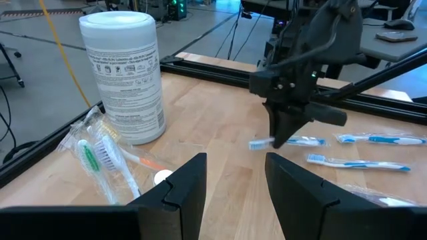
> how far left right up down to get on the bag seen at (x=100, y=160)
10.3 centimeters left and 3.2 centimeters down should do it.
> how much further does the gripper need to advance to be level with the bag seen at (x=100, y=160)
5.5 centimeters from the fingertips.
